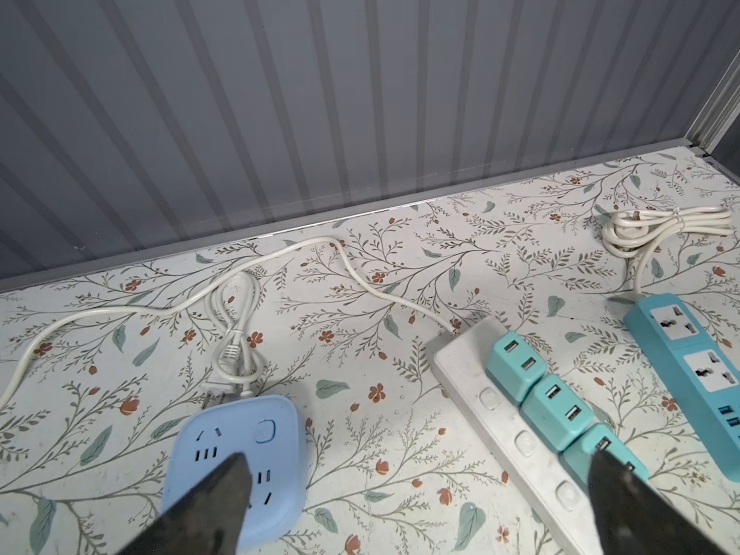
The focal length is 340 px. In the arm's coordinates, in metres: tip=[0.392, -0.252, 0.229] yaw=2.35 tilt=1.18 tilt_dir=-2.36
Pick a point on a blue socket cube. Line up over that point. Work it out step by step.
Blue socket cube: pixel (241, 431)
Spot straight below the gripper: (414, 550)
Error right in the picture: about -0.140 m
Error up in the picture: about 0.071 m
Picture right, in the arm's axes = (cos(yaw), sin(yaw)) = (cos(2.35), sin(2.35)) = (-0.703, 0.711)
Picture up, in the arm's axes = (-sin(yaw), cos(yaw)) = (-0.711, -0.703)
Move = error right * picture right + error up * picture up = -0.140 * (-0.703, 0.711) + 0.071 * (-0.711, -0.703) = (0.048, -0.149) m
Goal = tip + move = (0.392, -0.252) + (0.048, -0.149) = (0.440, -0.401) m
Distance to move = sqrt(0.048^2 + (-0.149)^2) = 0.157 m
Lined up before the move (within 0.02 m)? 0.157 >= 0.02, so no
